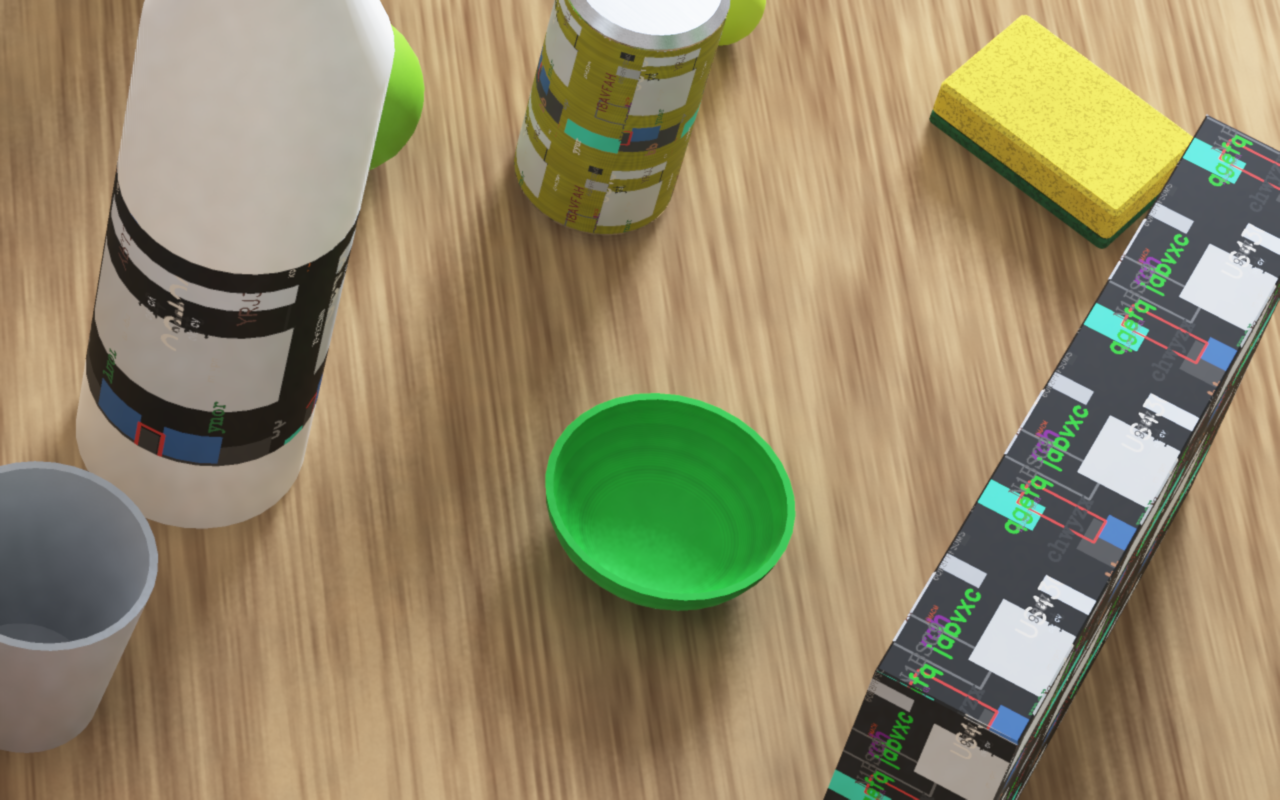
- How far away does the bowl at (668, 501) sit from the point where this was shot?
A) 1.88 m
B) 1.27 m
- A
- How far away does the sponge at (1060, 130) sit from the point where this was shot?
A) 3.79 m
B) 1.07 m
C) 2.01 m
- C
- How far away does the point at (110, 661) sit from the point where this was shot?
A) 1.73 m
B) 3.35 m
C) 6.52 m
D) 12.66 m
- A
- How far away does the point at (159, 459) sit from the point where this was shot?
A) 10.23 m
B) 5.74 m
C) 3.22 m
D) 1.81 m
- D
